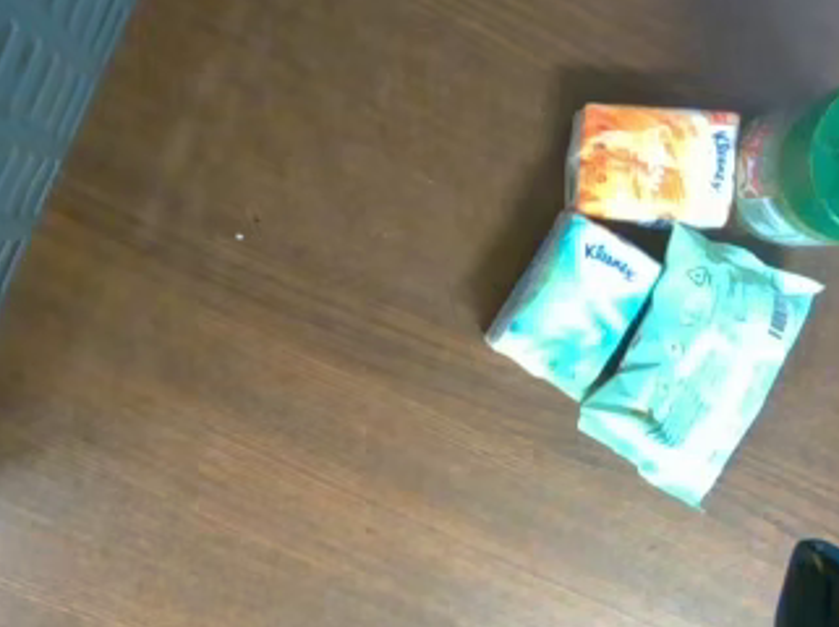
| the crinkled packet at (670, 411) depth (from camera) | 384 millimetres |
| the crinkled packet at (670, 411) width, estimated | 65 millimetres |
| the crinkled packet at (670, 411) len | 114 millimetres |
